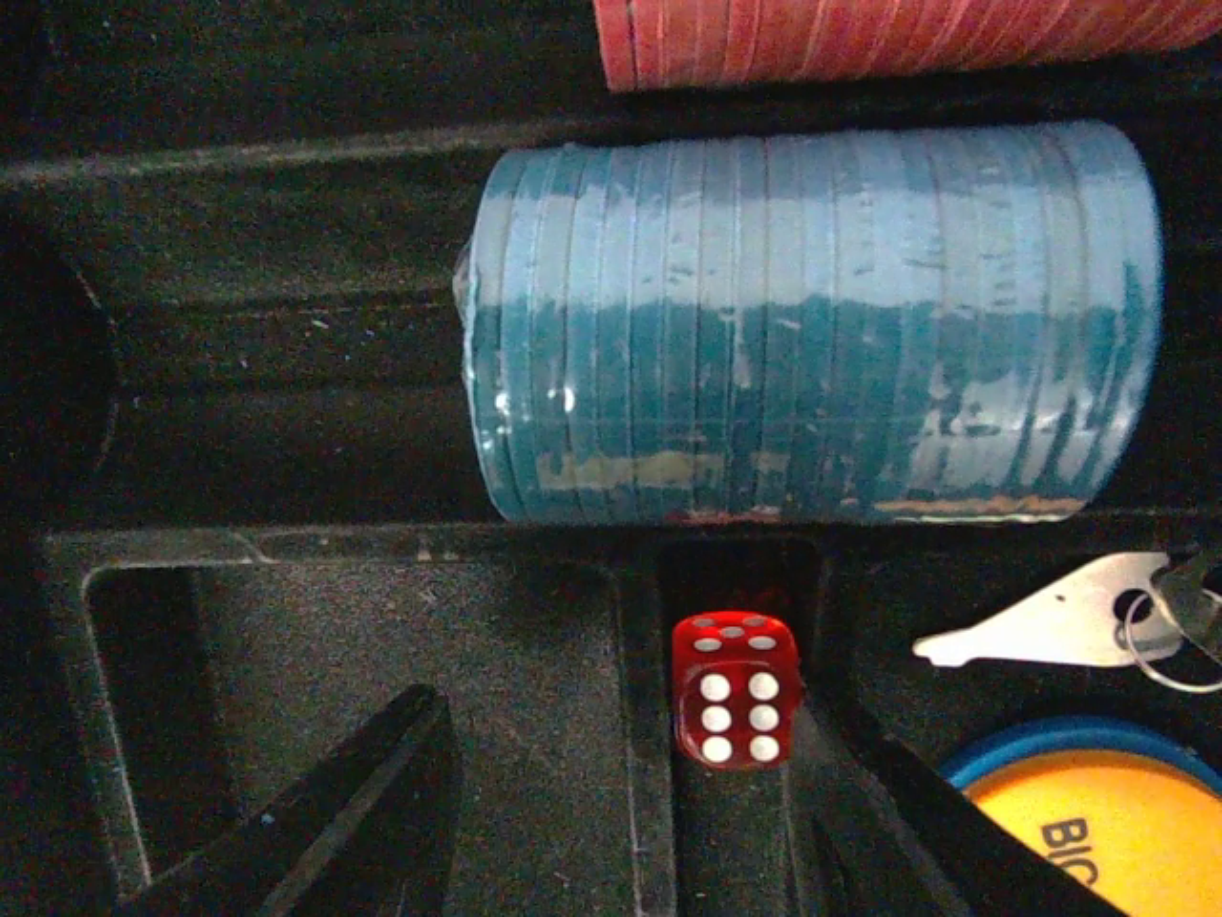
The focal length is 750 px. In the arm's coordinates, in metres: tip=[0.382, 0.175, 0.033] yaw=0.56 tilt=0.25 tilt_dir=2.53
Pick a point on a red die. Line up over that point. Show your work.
Red die: at (736, 673)
Spot straight below the gripper: (622, 711)
Error right in the image: about 0.015 m
Error up in the image: about 0.007 m
Image right, in the arm's axes = (cos(yaw), sin(yaw)) = (cos(0.56), sin(0.56)) = (0.847, 0.531)
Image up, in the arm's axes = (-sin(yaw), cos(yaw)) = (-0.531, 0.847)
Move = error right * image right + error up * image up = 0.015 * (0.847, 0.531) + 0.007 * (-0.531, 0.847) = (0.009, 0.014) m
New position = tip + move = (0.382, 0.175) + (0.009, 0.014) = (0.391, 0.189) m
Distance to move = sqrt(0.009^2 + 0.014^2) = 0.017 m
Lined up before the move (within 0.02 m)? 0.017 < 0.02, so yes
